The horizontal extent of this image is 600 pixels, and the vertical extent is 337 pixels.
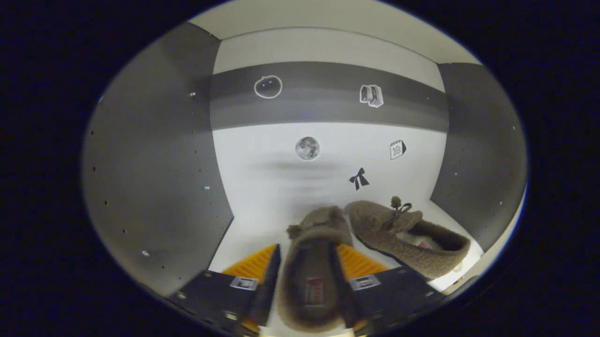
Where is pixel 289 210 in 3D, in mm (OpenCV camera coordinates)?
(-22, 86, 273)

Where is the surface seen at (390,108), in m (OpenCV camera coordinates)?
(0.158, -0.126, 0.210)

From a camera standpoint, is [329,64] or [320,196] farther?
[320,196]

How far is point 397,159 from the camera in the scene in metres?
0.251

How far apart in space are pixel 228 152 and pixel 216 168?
0.040 metres

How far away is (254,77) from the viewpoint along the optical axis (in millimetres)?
178

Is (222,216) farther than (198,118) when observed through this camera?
Yes

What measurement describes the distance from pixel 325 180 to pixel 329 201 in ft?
0.172

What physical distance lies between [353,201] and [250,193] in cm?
19.4

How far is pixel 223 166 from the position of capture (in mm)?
233

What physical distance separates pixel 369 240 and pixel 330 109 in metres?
0.237

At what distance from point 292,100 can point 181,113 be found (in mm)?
158

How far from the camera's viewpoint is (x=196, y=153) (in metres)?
0.172

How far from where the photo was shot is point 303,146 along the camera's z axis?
229mm

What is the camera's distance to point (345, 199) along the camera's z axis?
27.5 centimetres

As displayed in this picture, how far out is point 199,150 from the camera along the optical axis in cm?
18.1

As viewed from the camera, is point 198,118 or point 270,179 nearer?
point 198,118

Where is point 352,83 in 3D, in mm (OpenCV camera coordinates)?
(83, -160, 192)

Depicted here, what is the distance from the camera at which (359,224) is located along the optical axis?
214 mm

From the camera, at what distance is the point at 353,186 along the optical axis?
265 mm

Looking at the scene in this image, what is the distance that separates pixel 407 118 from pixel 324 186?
0.222m
